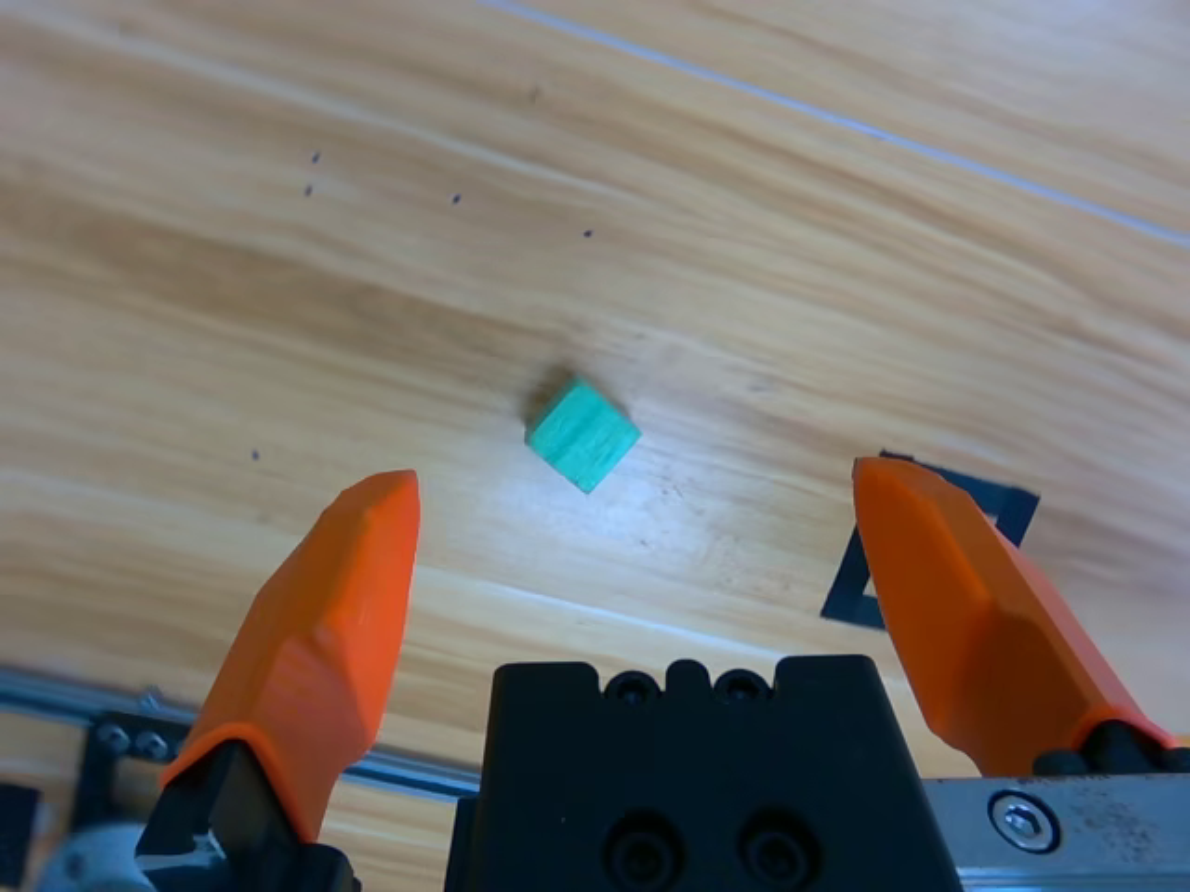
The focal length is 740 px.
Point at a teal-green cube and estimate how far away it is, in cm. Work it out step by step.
Location: (581, 435)
Edge pixels: (549, 406), (615, 464)
Span in the image = √((615 - 549)² + (464 - 406)²) = 88 px
Real span ≈ 4.2 cm
Depth = focal length · real span / span in the image = 740 · 4.2 / 88 = 35.3 cm
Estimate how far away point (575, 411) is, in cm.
34.7
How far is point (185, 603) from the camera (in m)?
0.395
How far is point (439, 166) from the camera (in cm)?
35.7
